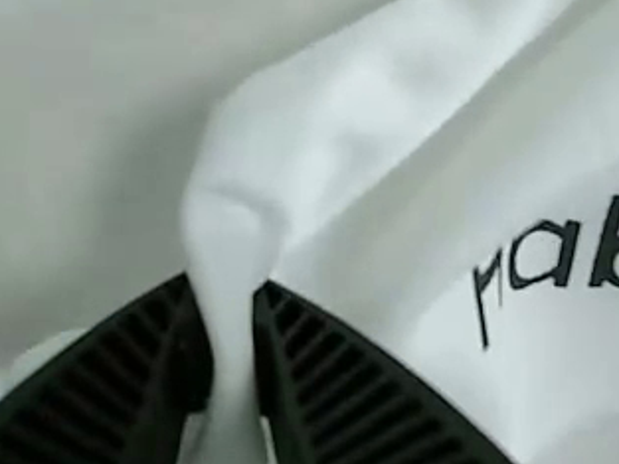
How far is the point at (392, 164) from the point at (600, 443)?
Options: 8.3 cm | 16.0 cm
8.3 cm
What distance is the point at (392, 164) from the camera at?
Options: 13.9 cm | 25.2 cm | 4.3 cm | 7.7 cm
13.9 cm
How far from the point at (351, 46) is the point at (493, 212)?
Options: 3.6 cm | 7.8 cm
3.6 cm
How far apart, point to point, are the point at (370, 261) and the point at (293, 103)?
Options: 3.3 cm | 2.1 cm
3.3 cm
Compared with the point at (600, 443), is the point at (351, 46) closer to the camera?
Options: No | Yes
Yes
For my depth test, please say which of the point at (370, 261) and the point at (20, 4) is the farther object.
Options: the point at (20, 4) | the point at (370, 261)
the point at (370, 261)
Tell me the distance between the camera and the point at (293, 103).
Options: 43.7 cm | 23.8 cm | 13.0 cm
13.0 cm
